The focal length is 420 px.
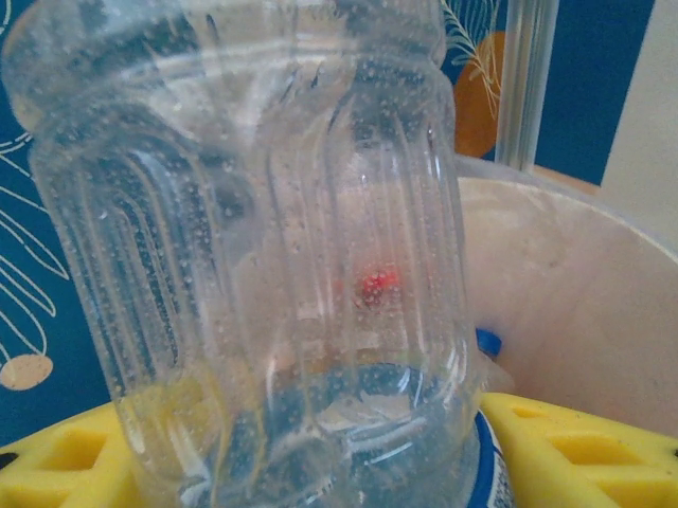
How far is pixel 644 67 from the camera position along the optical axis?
1.448 ft

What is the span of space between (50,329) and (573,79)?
0.612 m

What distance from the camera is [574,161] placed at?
55.5cm

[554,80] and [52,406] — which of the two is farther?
[554,80]

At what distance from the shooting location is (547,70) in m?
0.522

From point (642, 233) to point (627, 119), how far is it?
1.095ft

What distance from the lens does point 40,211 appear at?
293 mm

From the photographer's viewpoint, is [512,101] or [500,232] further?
[512,101]

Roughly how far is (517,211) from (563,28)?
0.336 m

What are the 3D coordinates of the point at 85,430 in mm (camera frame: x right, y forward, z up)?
(-43, 70, -30)

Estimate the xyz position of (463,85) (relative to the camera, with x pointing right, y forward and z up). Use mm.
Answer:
(149, 498, 202)

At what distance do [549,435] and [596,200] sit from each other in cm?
58.6

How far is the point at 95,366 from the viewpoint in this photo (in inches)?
14.75

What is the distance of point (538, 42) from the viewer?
1.654 ft

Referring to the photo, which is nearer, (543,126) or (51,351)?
(51,351)

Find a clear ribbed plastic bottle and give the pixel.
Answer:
(265,243)

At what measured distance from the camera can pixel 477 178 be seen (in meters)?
0.294

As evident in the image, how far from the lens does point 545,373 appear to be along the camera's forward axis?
0.336 metres
